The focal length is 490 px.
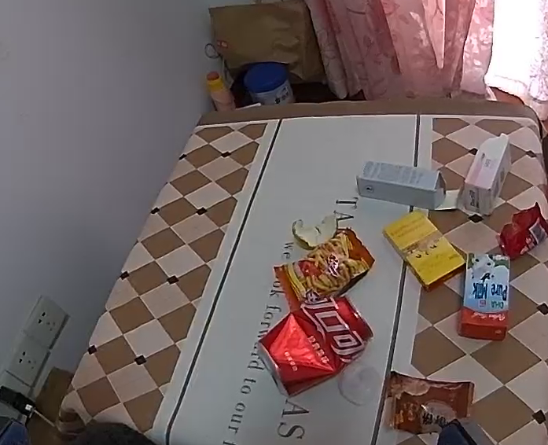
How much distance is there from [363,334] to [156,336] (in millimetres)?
268

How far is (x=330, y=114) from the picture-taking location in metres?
0.774

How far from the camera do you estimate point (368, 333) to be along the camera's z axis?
0.471 m

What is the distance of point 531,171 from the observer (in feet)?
1.933

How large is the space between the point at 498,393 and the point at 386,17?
1.006 metres

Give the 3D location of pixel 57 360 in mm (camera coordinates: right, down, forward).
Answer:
(-465, 290, 937)

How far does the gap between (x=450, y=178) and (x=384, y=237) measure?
13.2cm

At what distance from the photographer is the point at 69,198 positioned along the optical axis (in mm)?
982

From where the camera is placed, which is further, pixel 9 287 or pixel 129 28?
pixel 129 28

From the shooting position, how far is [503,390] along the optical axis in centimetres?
42.6

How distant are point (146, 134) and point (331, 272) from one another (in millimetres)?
823

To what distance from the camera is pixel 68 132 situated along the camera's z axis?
97.1 centimetres

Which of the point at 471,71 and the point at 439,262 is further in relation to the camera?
the point at 471,71

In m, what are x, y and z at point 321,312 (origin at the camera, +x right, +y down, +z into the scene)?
(0.049, 0.090, 0.481)

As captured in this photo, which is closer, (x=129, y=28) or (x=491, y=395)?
(x=491, y=395)

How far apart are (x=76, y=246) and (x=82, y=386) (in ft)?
1.640

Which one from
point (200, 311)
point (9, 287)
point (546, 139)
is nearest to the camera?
point (200, 311)

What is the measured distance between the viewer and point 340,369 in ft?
1.517

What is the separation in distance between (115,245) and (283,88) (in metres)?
0.685

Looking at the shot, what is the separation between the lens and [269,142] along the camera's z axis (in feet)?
2.532

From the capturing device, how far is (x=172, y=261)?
66.3 cm

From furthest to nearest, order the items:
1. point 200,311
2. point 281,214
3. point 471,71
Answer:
point 471,71, point 281,214, point 200,311

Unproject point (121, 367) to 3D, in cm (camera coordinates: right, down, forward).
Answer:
(-19.3, 18.2, 57.2)
